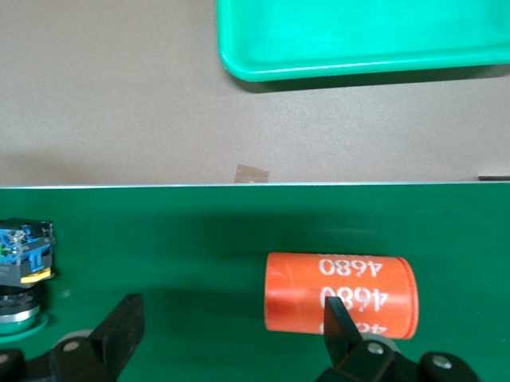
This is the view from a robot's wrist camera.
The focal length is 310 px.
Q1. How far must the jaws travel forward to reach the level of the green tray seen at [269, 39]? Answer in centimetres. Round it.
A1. Roughly 12 centimeters

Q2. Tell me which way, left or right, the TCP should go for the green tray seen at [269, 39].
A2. Right

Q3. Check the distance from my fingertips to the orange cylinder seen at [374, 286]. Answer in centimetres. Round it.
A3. Roughly 7 centimeters

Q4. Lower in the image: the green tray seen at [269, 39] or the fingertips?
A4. The fingertips

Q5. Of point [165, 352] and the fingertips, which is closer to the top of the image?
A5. The fingertips

